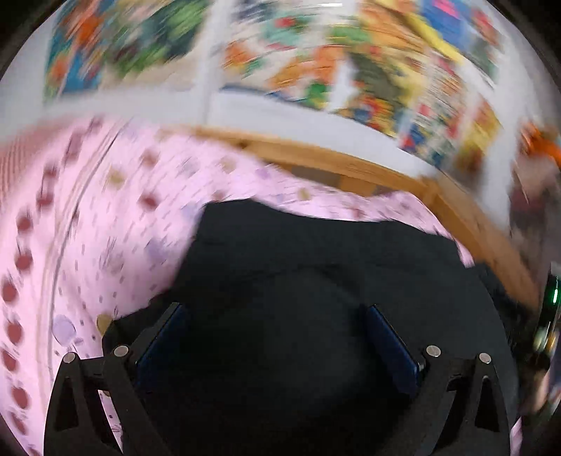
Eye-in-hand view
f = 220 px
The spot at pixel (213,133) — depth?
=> Seen from the camera, the spot at pixel (213,133) lies at a depth of 0.418 meters.
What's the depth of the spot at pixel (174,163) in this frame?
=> In camera coordinates, the spot at pixel (174,163) has a depth of 0.191 meters.
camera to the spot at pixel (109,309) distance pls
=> The spot at pixel (109,309) lies at roughly 0.112 meters from the camera.
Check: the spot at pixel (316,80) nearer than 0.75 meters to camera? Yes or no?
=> yes
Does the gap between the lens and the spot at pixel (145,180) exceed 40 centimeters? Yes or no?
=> no
